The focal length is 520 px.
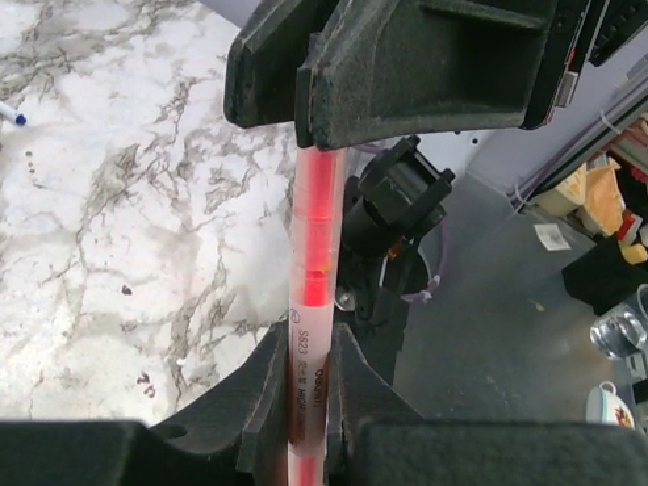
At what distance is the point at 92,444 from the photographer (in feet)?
0.12

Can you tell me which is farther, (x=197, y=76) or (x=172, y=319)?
(x=197, y=76)

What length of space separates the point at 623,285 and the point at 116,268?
0.65 metres

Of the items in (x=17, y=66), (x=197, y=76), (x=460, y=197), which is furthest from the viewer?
(x=460, y=197)

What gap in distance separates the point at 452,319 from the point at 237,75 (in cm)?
56.3

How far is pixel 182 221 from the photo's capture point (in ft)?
1.65

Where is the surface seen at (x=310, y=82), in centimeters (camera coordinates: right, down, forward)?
(-0.2, -2.4, 7.7)

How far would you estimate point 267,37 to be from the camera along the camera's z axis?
0.09m

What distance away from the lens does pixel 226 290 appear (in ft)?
1.59

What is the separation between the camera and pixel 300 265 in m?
0.12

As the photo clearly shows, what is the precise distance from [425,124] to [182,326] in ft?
1.24

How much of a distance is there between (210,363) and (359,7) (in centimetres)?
39.3

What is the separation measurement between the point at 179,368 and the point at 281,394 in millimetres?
334

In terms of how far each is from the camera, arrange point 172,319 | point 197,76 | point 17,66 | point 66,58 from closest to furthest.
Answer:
point 172,319 < point 17,66 < point 66,58 < point 197,76

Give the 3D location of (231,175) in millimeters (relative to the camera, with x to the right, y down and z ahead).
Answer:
(-100, -73, 571)

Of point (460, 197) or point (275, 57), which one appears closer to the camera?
point (275, 57)

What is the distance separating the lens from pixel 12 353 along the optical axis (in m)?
0.37

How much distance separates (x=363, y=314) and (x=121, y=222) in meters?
0.26

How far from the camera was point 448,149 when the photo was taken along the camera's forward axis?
48.3 cm

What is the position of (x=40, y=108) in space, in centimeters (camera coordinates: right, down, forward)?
(-27.0, -12.8, 49.9)

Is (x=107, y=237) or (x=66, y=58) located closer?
(x=107, y=237)

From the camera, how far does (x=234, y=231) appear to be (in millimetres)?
528

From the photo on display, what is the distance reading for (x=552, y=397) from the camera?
24.31 inches
